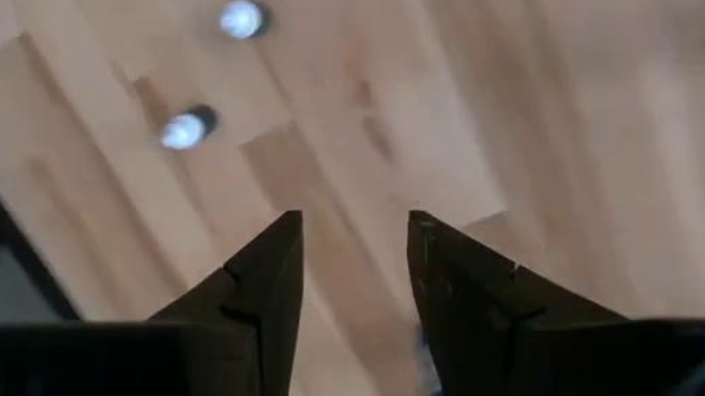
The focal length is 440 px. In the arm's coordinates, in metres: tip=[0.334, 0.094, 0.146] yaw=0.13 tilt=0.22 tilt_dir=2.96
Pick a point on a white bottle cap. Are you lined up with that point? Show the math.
White bottle cap: pixel (242, 19)
Going straight down, the gripper lands at: (387, 109)
Offset right in the picture: about -0.069 m
Offset up in the picture: about 0.049 m
Picture right, in the arm's axes = (cos(yaw), sin(yaw)) = (cos(0.13), sin(0.13)) = (0.992, 0.130)
Picture up, in the arm's axes = (-sin(yaw), cos(yaw)) = (-0.130, 0.992)
Move = offset right * picture right + offset up * picture up = -0.069 * (0.992, 0.130) + 0.049 * (-0.130, 0.992) = (-0.075, 0.040) m
New position = tip + move = (0.334, 0.094) + (-0.075, 0.040) = (0.259, 0.134) m
Length of the move = sqrt((-0.075)^2 + 0.040^2) = 0.085 m
Lined up (within 0.02 m)? 0.085 >= 0.02, so no
